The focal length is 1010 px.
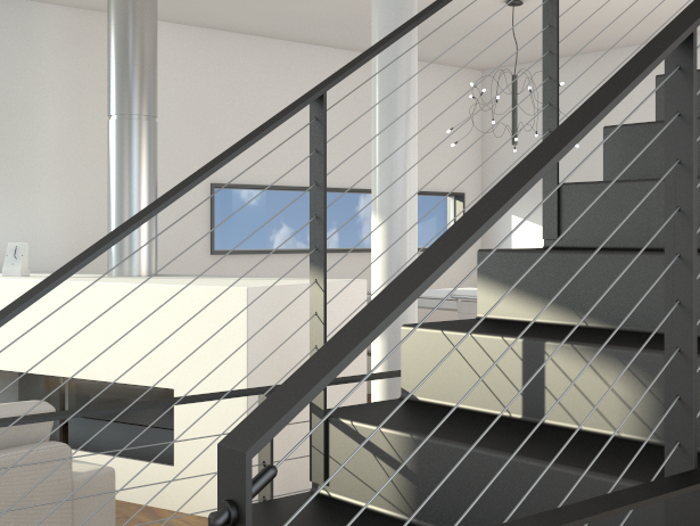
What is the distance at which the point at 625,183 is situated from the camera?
7.75ft

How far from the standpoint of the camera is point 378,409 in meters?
2.14

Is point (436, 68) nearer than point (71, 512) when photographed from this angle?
No

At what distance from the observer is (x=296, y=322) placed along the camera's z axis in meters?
3.85

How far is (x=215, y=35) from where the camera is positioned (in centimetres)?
580

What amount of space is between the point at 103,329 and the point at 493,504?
2640mm

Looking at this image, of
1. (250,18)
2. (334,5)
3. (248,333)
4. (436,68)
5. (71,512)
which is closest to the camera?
(71,512)

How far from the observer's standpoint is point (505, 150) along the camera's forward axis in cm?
696

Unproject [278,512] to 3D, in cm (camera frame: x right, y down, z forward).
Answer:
(-14, 48, 197)

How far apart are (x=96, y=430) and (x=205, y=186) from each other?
6.62 feet

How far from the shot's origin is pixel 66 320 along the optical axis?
13.7ft

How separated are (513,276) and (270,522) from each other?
31.9 inches

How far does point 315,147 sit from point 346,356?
113cm

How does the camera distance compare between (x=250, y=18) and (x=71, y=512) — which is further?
(x=250, y=18)

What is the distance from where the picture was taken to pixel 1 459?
2.76 metres

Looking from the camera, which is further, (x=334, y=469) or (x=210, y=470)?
(x=210, y=470)

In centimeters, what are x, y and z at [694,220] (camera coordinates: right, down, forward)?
(49, -6, 139)

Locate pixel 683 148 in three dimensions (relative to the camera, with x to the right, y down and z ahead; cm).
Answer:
(47, -16, 140)

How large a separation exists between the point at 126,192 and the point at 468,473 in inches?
123

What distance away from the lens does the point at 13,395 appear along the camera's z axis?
442cm

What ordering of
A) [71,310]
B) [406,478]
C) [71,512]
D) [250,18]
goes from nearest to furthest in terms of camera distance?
[406,478]
[71,512]
[71,310]
[250,18]

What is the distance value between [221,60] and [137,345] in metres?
2.38

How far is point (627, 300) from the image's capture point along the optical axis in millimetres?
2075
